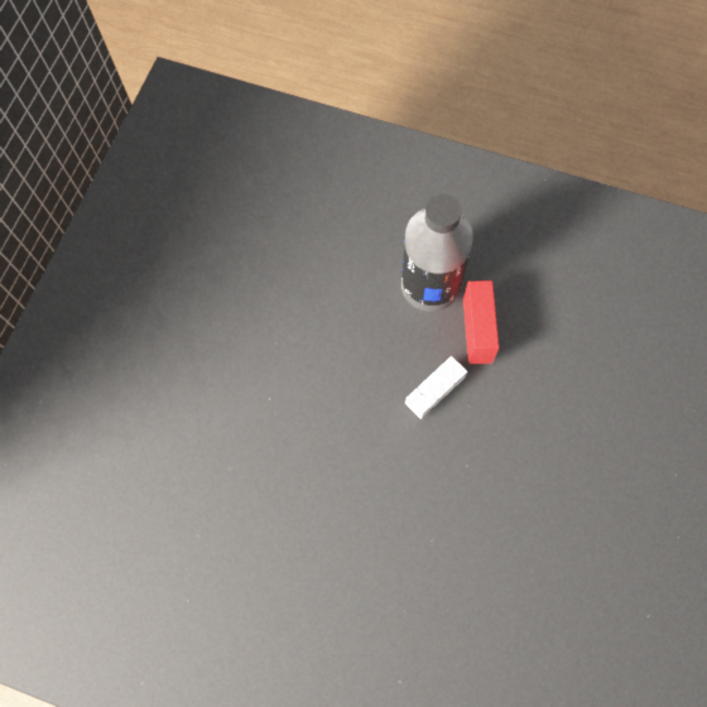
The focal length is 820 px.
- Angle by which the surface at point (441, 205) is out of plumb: 90°
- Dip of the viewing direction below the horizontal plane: 70°
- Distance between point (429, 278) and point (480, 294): 5.8 cm
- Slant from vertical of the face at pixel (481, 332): 90°
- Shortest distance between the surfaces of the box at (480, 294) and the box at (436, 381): 1.2 cm
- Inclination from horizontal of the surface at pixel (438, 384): 1°
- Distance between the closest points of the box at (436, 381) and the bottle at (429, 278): 5.5 cm
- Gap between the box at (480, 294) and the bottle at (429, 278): 0.6 cm
